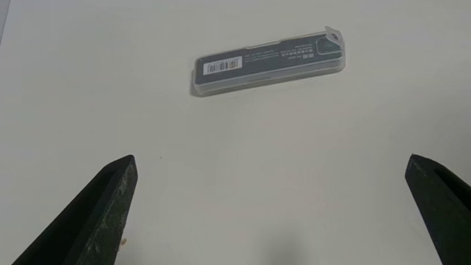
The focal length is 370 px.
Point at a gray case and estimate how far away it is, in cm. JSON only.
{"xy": [268, 61], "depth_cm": 30.2}
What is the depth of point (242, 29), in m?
0.350
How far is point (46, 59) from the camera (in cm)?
41.4
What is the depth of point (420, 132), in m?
0.254
